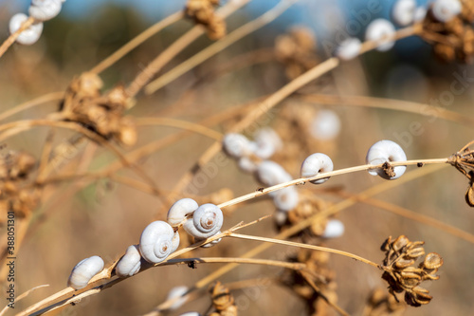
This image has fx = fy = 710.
Depth-wise, the spot at pixel [447, 22] or the cluster of snail @ [156, 240]: which comes first? Answer: The cluster of snail @ [156, 240]
Estimate the distance from the camera to the spot at pixel [80, 117]. No need to be exact. Answer: Roughly 25 cm
Tell me how far into the scene the withered flower head @ [408, 269] sits, measured from the camera. No need to be exact. Answer: Roughly 20 cm
what depth is the small white shell @ [156, 242] at
No need to be exact. Answer: Roughly 17 cm
How far is the spot at pixel [314, 260] from where the picture was taken? No need to be exact. Answer: Roughly 29 cm
Tell me the distance from the viewpoint to the golden dried foliage @ [99, 108]. No need to be exact. Answer: Roughly 26 cm
How far is the spot at pixel [381, 158] from me, looking through this camera? No need to be exact. Answer: Roughly 19 cm
